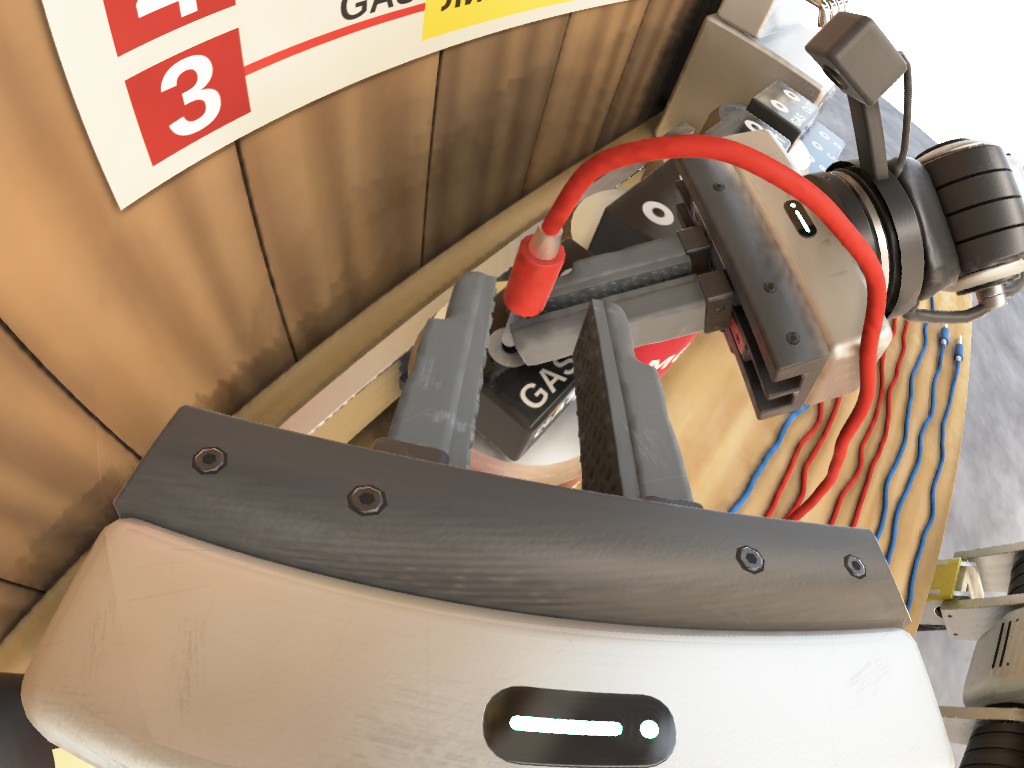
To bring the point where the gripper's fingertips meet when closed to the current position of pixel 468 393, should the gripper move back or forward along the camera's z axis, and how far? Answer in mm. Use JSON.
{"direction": "back", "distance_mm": 51}

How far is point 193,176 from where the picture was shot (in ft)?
0.72

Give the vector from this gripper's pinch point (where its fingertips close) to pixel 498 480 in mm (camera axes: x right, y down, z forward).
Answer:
(-9, 32, -85)

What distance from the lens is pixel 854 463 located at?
1.529 ft

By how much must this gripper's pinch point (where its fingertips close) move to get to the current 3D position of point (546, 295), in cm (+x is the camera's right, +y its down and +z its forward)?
(0.5, -1.2, 3.4)

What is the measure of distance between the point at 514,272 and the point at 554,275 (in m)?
0.01

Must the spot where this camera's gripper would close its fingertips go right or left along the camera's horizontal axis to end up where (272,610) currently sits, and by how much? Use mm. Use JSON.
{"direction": "left", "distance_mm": 30}

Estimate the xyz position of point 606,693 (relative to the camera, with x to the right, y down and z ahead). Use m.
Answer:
(0.009, 0.030, 0.045)

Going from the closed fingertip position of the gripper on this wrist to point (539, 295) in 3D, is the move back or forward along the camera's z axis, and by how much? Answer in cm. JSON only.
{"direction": "forward", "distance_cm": 3.1}

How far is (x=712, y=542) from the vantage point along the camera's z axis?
6.5 cm

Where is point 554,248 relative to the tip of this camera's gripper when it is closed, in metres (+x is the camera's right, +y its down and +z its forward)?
(0.007, -0.024, 0.016)

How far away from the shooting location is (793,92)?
17.53 inches

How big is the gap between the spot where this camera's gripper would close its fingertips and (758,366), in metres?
0.09

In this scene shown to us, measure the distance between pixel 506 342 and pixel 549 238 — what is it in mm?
63

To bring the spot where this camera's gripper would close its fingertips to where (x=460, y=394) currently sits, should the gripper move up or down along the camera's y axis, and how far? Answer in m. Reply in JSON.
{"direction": "down", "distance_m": 0.021}

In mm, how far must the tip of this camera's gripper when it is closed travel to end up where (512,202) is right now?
437

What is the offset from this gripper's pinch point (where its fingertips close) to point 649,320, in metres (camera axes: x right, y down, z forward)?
(0.043, -0.004, 0.038)

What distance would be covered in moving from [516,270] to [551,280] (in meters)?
0.01

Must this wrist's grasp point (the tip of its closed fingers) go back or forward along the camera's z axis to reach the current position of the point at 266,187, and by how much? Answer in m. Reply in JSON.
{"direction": "forward", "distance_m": 0.116}

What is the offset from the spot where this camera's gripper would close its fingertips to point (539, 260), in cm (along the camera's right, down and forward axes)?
(0.2, -2.1, 1.8)
